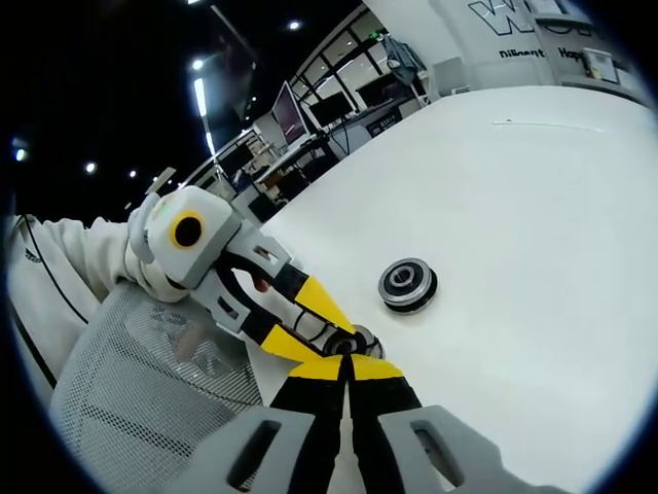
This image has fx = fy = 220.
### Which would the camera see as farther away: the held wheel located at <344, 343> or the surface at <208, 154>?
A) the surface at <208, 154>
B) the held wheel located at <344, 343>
A

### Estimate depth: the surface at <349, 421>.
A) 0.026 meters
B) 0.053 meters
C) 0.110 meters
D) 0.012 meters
C

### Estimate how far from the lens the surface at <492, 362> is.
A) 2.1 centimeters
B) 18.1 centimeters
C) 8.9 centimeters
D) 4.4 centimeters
C

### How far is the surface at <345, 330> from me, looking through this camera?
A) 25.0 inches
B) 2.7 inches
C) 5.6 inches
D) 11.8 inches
C

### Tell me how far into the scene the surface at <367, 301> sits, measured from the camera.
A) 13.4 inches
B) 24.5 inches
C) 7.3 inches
C

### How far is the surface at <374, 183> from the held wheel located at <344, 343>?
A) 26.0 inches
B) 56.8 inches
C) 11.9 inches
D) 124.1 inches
C

